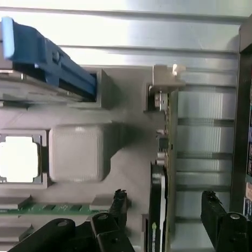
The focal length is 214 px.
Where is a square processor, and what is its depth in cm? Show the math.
Pixel: (17, 158)
Endpoints: (18, 136), (18, 182)
Size in the image = 182 - 136 = 46 px
Actual size ~ 4.9 cm
Distance = focal length * actual size / size in the image = 214 * 4.9 / 46 = 22.8 cm
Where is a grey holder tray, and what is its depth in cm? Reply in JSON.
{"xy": [128, 157], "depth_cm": 24.7}
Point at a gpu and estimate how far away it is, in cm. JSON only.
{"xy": [166, 138], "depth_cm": 17.7}
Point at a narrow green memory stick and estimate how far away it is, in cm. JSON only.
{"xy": [52, 207], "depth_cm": 23.6}
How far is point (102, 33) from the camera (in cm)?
24.3
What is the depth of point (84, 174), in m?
0.105
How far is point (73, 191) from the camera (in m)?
0.248
